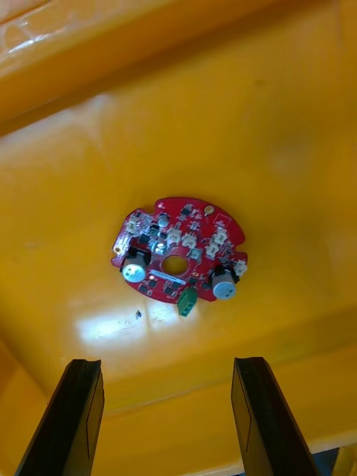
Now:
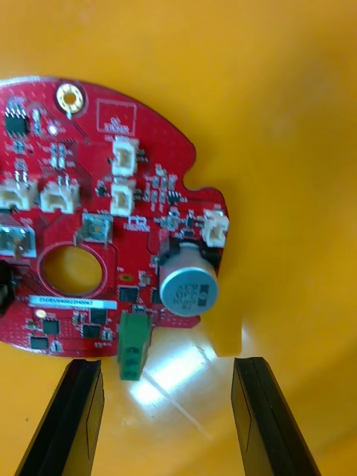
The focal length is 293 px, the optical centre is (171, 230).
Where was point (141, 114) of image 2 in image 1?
[231, 222]
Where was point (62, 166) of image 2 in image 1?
[194, 229]
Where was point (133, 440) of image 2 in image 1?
[161, 344]
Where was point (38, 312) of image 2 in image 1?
[151, 276]
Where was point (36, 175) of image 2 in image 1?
[182, 229]
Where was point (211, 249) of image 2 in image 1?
[236, 276]
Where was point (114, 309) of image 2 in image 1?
[183, 285]
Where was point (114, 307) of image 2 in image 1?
[184, 284]
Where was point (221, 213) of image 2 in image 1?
[244, 262]
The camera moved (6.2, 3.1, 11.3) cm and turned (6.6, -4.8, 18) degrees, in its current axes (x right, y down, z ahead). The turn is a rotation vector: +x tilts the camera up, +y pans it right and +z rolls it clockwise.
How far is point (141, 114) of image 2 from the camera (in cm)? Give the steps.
Match in image 1: (231, 222)
Lens distortion: small
With the camera's turn undone = (231, 222) rotated by (-6.6, 4.8, -18) degrees = (256, 233)
Disparity in y = 233 - 114 = 119 px
Pixels from centre = 233 - 230 = 3 px
Depth = (focal length * move down - pixels from centre * move ahead) / disparity = (293 * 3.1 - 3 * 11.3) / 119 = (908.3 - 33.9) / 119 = 874.4 / 119 = 7.3 cm
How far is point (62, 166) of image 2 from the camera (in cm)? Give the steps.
Match in image 1: (194, 229)
Lens distortion: small
With the camera's turn undone = (194, 229) rotated by (-6.6, 4.8, -18) degrees = (223, 251)
Disparity in x = 223 - 62 = 161 px
Pixels from centre = 223 - 171 = 52 px
Depth = (focal length * move right - pixels from centre * move ahead) / disparity = (293 * 6.2 - 52 * 11.3) / 161 = (1816.6 - 587.6) / 161 = 1229 / 161 = 7.6 cm
